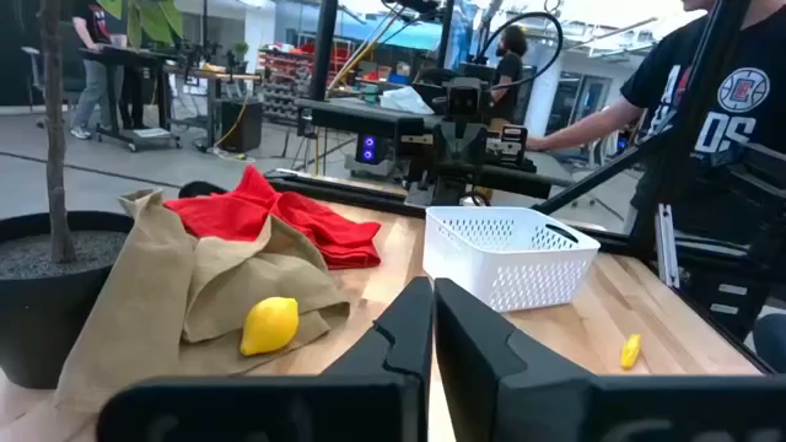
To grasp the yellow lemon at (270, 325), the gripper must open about 4 cm.
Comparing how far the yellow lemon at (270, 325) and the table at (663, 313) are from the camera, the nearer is the yellow lemon.
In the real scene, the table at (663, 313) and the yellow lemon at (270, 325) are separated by 48 cm, point to point.
